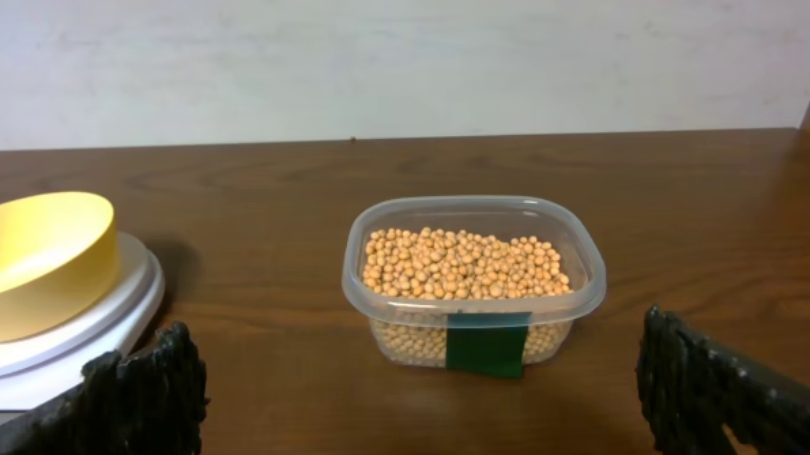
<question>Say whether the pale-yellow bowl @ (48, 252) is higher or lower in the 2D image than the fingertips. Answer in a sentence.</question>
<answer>In the 2D image, the pale-yellow bowl @ (48, 252) appears higher than the fingertips.</answer>
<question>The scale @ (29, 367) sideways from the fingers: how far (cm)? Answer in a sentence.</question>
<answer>Lining my fingers up with the scale takes a sideways move of 23.5 centimetres to the left.</answer>
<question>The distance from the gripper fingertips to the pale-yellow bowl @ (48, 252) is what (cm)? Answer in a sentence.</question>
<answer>The pale-yellow bowl sits 35.9 centimetres from the gripper's fingertips.</answer>
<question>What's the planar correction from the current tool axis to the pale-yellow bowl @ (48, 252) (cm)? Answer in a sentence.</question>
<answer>To line the gripper up with the pale-yellow bowl @ (48, 252) in its own frame, it should move 27.3 centimetres to the left and 9.7 centimetres down.</answer>
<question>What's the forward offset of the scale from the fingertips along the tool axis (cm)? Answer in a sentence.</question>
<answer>The remaining forward travel before the fingers are even with the scale is 13.1 centimetres.</answer>
